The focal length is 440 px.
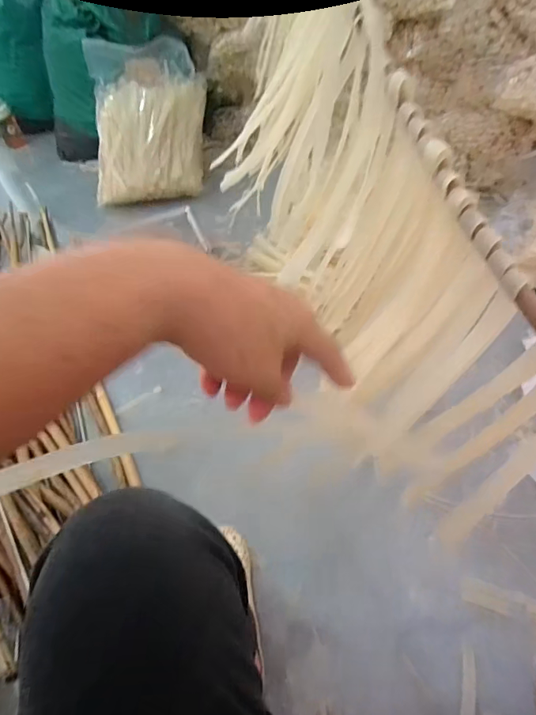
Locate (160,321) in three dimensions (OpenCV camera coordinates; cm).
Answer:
(-4.5, -1.5, 18.3)

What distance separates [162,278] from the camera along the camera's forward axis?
0.184 m

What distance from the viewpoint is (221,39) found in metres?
1.424

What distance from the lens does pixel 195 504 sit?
0.822 metres

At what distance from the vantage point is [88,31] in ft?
4.504

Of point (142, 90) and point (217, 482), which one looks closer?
point (217, 482)

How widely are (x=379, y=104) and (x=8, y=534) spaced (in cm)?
79.2

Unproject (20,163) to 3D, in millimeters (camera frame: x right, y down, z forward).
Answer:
(-1073, -841, 1903)

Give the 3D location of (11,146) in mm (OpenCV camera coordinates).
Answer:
(-1089, -894, 1865)

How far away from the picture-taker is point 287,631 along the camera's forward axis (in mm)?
680

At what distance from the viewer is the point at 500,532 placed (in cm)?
73.7

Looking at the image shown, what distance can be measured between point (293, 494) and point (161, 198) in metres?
1.067

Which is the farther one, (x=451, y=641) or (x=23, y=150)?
(x=23, y=150)

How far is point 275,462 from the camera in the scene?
83.1cm

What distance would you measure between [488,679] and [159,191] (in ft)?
4.700

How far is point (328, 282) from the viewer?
0.551m

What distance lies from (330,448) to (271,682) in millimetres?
367

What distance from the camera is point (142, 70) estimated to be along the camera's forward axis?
1430 millimetres

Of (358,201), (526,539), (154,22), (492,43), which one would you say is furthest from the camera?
(154,22)

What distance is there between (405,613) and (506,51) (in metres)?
1.402

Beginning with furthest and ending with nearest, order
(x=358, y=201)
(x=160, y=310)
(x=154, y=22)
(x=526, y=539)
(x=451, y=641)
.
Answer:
1. (x=154, y=22)
2. (x=526, y=539)
3. (x=451, y=641)
4. (x=358, y=201)
5. (x=160, y=310)

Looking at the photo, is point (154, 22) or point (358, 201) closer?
point (358, 201)

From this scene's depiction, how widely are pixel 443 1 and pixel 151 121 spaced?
0.878 m
